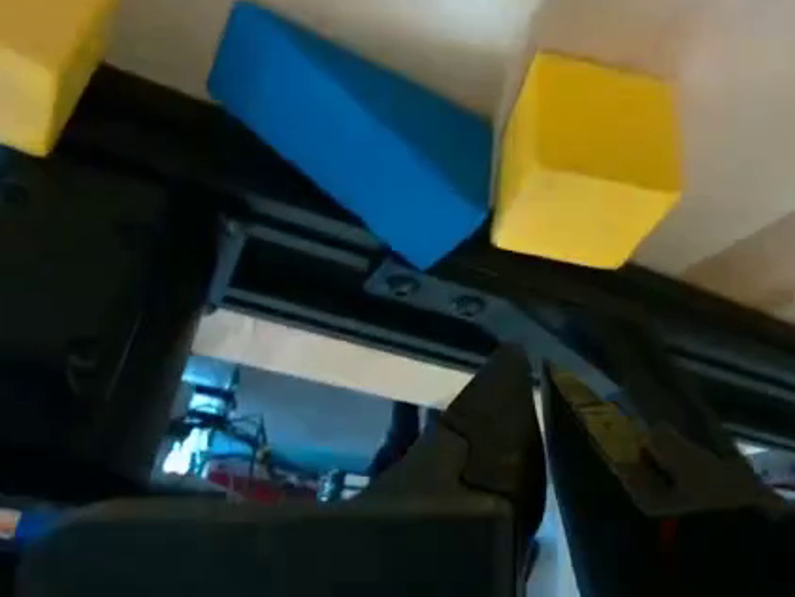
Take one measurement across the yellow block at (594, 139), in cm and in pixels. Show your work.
Real size ≈ 4.2 cm
Edges: (569, 263), (610, 66)
Size in the image = √((610 − 569)² + (263 − 66)²) = 201 px
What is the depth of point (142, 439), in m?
0.123
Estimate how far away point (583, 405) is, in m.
0.080
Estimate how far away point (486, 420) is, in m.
0.075
